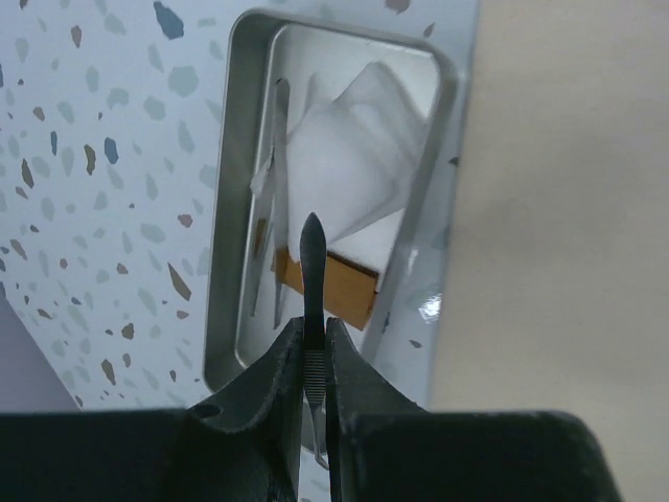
The point at x=535, y=122 vs the thin silver instrument at x=280, y=197: is the first one nearer the camera? Reply YES or NO.

YES.

The steel tray at x=225, y=209 vs the point at x=189, y=317: is the first one nearer the camera? Reply YES or NO.

YES.

The point at x=225, y=281 vs the point at x=526, y=47: is the first one nearer the camera? Reply YES or NO.

NO.

The point at x=333, y=313 vs the point at x=278, y=409: is the first one nearer the camera? Reply YES or NO.

NO.

